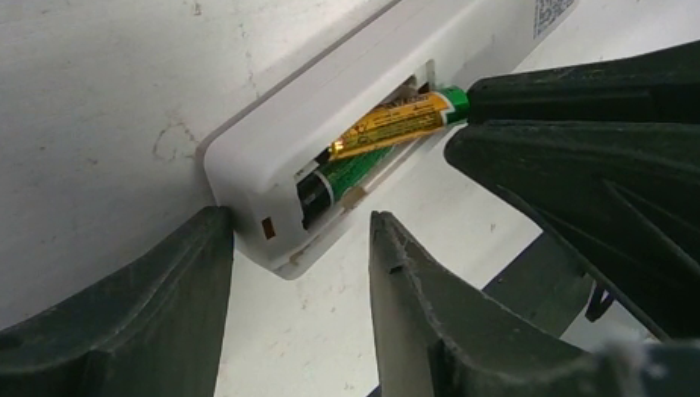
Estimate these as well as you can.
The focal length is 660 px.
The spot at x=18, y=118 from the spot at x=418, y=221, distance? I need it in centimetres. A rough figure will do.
16 cm

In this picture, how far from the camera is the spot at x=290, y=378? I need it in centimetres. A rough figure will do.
22 cm

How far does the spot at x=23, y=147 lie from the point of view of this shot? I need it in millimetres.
111 mm

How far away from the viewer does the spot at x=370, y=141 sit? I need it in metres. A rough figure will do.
0.15 m

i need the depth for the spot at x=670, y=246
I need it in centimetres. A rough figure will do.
15 cm

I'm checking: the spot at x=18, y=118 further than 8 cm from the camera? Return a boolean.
true

